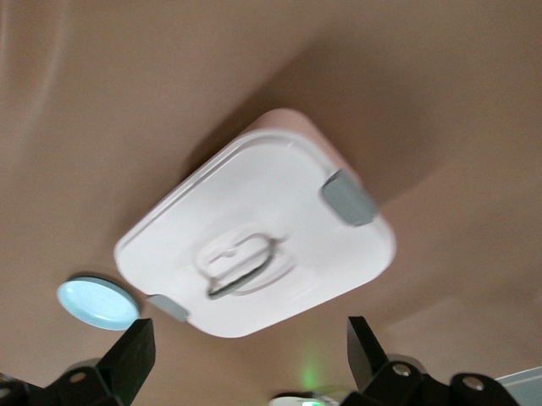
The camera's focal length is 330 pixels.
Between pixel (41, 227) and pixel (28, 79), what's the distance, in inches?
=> About 11.9 inches
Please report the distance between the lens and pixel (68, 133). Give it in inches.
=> About 19.7 inches
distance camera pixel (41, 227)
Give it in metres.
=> About 0.634 metres
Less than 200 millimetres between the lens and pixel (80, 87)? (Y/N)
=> N
